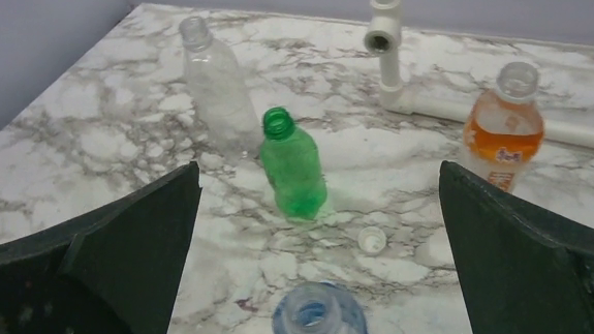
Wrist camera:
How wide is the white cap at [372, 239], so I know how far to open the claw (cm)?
Best guess: 3.2 centimeters.
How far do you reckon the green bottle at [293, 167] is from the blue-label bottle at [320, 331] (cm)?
Close to 18.8 centimeters.
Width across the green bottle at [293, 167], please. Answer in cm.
About 5.7 centimeters across.
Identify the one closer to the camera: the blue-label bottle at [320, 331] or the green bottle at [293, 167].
The blue-label bottle is closer.
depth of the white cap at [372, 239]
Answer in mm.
Close to 454 millimeters.
